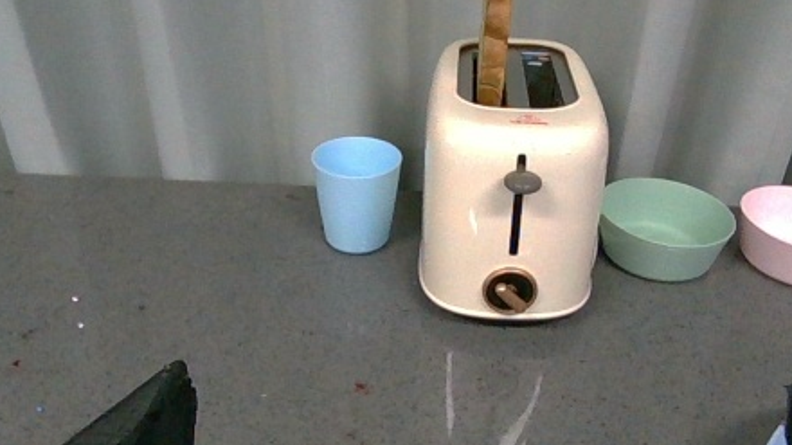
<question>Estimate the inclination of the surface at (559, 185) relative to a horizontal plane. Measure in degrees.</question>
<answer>88</answer>
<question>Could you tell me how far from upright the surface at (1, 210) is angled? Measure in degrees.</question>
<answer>90</answer>
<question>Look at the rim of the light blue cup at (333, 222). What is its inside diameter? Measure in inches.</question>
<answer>2.9</answer>
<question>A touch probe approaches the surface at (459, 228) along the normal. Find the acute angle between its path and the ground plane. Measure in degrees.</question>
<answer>1</answer>
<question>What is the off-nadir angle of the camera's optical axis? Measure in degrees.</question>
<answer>60</answer>
